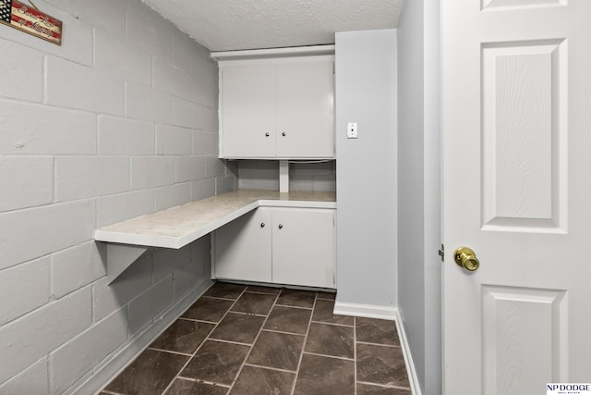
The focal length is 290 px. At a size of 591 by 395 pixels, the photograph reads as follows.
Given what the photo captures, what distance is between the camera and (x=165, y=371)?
164cm

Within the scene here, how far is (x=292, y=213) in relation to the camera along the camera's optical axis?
2549 millimetres

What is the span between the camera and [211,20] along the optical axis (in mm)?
2055

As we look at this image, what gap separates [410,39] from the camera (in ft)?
5.42

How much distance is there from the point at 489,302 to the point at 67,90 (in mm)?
1974

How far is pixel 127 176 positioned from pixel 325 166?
192 centimetres

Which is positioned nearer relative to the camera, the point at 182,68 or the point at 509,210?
the point at 509,210

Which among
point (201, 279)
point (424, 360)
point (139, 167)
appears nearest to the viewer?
point (424, 360)

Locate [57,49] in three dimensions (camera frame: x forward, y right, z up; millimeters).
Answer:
(1283, -1055, 655)

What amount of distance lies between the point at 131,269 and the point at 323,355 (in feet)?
4.24

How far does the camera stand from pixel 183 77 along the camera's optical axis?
7.34ft

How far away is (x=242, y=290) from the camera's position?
269 centimetres

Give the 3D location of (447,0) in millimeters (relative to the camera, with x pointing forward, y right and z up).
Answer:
(1000, 525, 680)

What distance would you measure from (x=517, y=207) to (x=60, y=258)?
1.87 m

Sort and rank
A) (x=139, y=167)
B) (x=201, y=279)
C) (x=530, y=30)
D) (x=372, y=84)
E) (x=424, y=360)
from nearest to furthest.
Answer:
(x=530, y=30) < (x=424, y=360) < (x=139, y=167) < (x=372, y=84) < (x=201, y=279)

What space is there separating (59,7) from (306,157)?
1.86 m

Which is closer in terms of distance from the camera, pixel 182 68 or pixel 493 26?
pixel 493 26

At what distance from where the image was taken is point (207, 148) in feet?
8.60

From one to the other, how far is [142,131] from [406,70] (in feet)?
5.50

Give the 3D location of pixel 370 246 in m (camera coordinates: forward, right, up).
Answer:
(2.22, 0.58, -0.38)

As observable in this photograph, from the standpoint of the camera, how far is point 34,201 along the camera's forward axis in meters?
1.20

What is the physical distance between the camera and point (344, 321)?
2172mm
